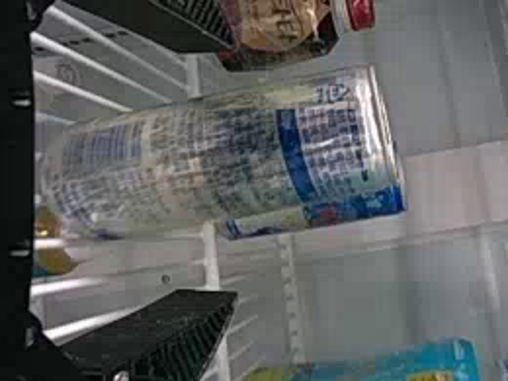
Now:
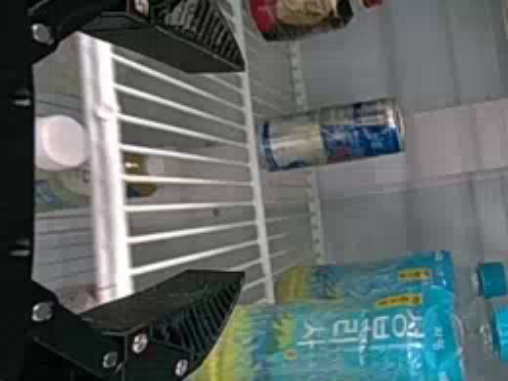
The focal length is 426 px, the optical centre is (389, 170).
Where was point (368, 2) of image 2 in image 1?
[356, 24]
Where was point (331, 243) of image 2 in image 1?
[309, 320]
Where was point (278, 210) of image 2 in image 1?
[242, 283]
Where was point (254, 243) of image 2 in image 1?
hidden
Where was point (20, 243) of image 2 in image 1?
on the gripper
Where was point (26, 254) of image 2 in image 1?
on the gripper
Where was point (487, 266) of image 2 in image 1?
out of view
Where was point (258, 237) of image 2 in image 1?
hidden
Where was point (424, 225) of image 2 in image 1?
[422, 290]
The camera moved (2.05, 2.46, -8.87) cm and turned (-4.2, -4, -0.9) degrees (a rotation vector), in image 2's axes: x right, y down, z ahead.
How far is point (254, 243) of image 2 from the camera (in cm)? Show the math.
Match in image 1: hidden, so can't triangulate
Depth ~ 36.2 cm
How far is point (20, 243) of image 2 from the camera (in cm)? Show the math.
Match in image 1: it moves with the camera, so can't triangulate
Depth ~ 8.2 cm
